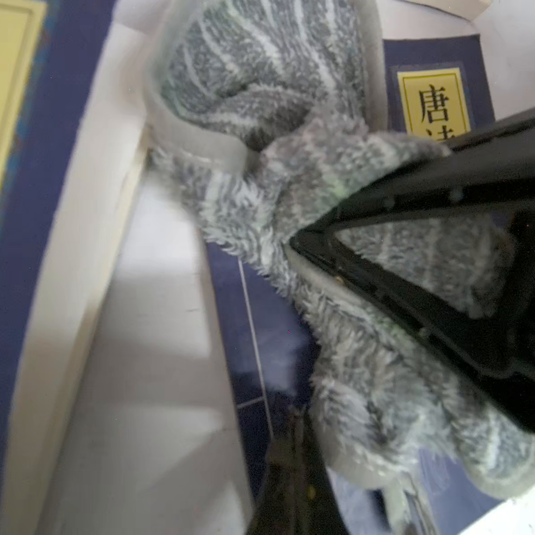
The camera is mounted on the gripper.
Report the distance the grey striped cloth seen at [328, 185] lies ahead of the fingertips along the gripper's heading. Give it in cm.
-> 1.5 centimetres
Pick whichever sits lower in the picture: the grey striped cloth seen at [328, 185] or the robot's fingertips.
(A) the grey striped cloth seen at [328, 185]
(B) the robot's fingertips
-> B
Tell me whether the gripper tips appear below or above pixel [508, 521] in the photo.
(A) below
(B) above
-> B
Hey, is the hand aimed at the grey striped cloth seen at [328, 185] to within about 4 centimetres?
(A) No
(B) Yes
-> A
